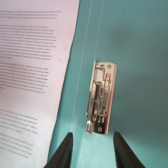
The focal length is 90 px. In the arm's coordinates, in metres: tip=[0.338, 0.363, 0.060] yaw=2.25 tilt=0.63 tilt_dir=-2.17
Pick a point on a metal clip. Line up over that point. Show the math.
Metal clip: pixel (101, 97)
Going straight down, the gripper lands at: (97, 124)
Offset right in the image ≈ 0.007 m
Offset up in the image ≈ 0.037 m
Image right, in the arm's axes = (cos(yaw), sin(yaw)) = (cos(2.25), sin(2.25)) = (-0.628, 0.778)
Image up, in the arm's axes = (-sin(yaw), cos(yaw)) = (-0.778, -0.628)
Move = offset right × image right + offset up × image up = 0.007 × (-0.628, 0.778) + 0.037 × (-0.778, -0.628) = (-0.033, -0.018) m
Goal = tip + move = (0.338, 0.363) + (-0.033, -0.018) = (0.305, 0.345) m
Distance to move = √((-0.033)² + (-0.018)²) = 0.038 m
Lined up to begin with (within 0.02 m)? 0.038 ≥ 0.02, so no
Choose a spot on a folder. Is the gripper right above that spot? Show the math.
Folder: pixel (166, 72)
Going straight down, the gripper lands at: (97, 124)
Offset right in the image ≈ 0.098 m
Offset up in the image ≈ 0.069 m
Image right, in the arm's axes = (cos(yaw), sin(yaw)) = (cos(2.25), sin(2.25)) = (-0.628, 0.778)
Image up, in the arm's axes = (-sin(yaw), cos(yaw)) = (-0.778, -0.628)
Move = offset right × image right + offset up × image up = 0.098 × (-0.628, 0.778) + 0.069 × (-0.778, -0.628) = (-0.115, 0.033) m
Goal = tip + move = (0.338, 0.363) + (-0.115, 0.033) = (0.223, 0.396) m
Distance to move = √((-0.115)² + 0.033²) = 0.120 m
Lined up (within 0.02 m)? 0.120 ≥ 0.02, so no
